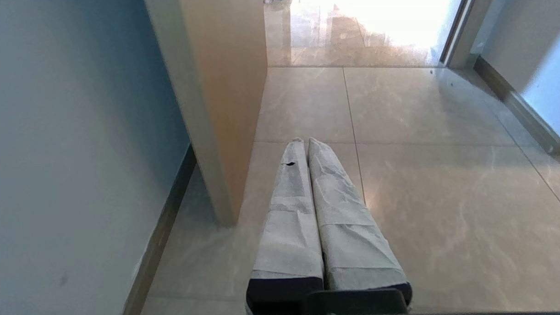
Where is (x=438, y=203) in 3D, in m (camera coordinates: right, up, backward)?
(0.505, -0.147, -0.949)

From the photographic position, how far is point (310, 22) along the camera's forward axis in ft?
6.901

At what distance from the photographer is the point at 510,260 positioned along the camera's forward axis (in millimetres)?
804

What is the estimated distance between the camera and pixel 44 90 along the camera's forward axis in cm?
45.9

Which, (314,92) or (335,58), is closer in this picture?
(314,92)

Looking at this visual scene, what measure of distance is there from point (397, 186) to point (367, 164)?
0.439 ft

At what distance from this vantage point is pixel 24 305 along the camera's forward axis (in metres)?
0.435

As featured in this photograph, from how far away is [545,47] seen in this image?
1.135m

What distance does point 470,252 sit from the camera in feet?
2.701

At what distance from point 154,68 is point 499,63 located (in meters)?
1.478

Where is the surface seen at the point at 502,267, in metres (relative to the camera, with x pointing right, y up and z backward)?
(0.597, -0.295, -0.790)

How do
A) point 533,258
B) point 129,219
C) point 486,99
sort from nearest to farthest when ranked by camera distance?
point 129,219 < point 533,258 < point 486,99

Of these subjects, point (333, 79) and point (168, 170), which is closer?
point (168, 170)

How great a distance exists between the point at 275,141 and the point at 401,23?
1.461 metres

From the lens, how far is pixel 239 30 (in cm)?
88.6

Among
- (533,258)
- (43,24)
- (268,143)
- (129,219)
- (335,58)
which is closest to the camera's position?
(43,24)

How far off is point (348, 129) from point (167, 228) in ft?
2.532

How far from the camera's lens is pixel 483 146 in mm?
1131

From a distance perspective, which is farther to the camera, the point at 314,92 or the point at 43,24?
the point at 314,92

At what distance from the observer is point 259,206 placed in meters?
0.964

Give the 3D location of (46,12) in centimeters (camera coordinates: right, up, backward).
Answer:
(-35.6, 22.1, -45.9)

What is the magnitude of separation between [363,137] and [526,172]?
56.2 centimetres

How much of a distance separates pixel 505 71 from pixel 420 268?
1.072m
